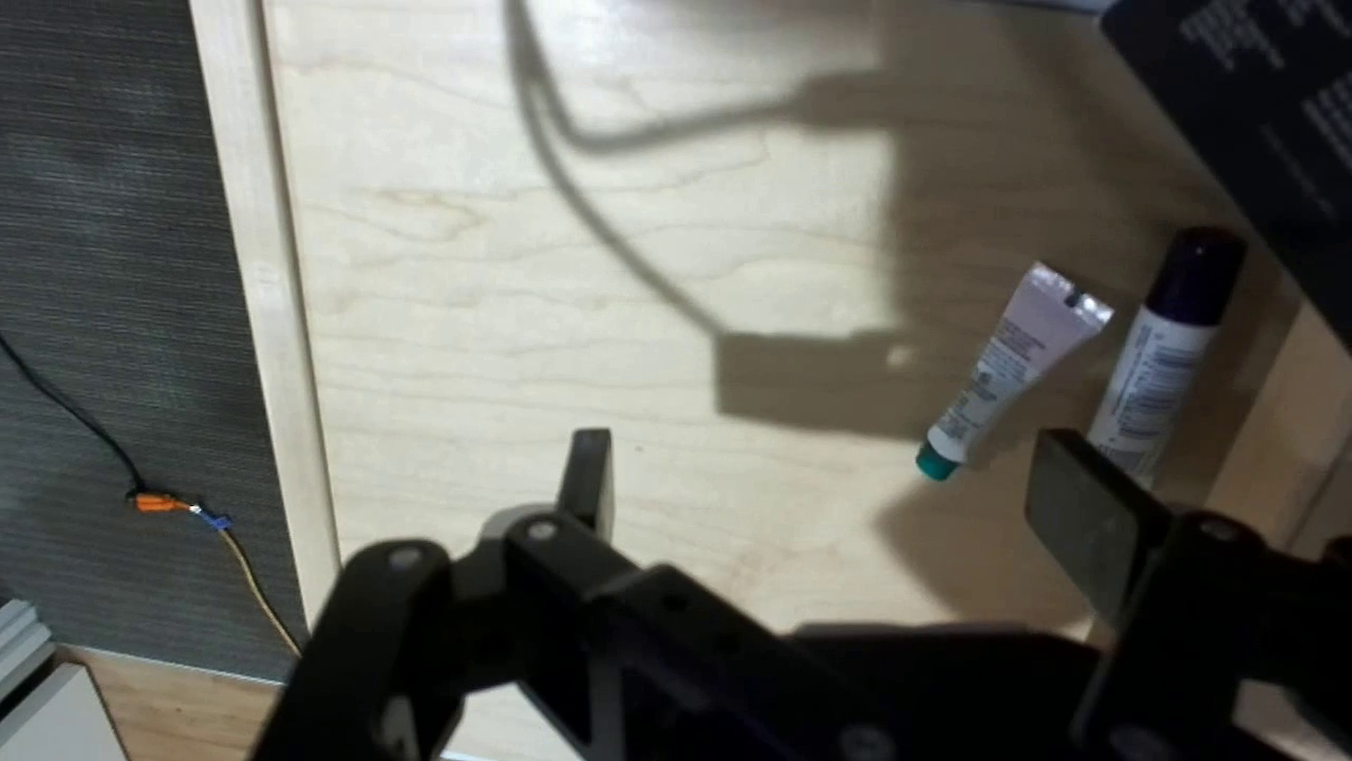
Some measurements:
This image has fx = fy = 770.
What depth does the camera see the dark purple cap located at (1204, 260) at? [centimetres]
19.1 cm.
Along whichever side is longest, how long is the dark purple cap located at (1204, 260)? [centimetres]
2.4 cm.
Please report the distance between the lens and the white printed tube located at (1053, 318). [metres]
0.210 m.
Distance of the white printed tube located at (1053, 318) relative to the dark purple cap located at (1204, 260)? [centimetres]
3.6 cm.
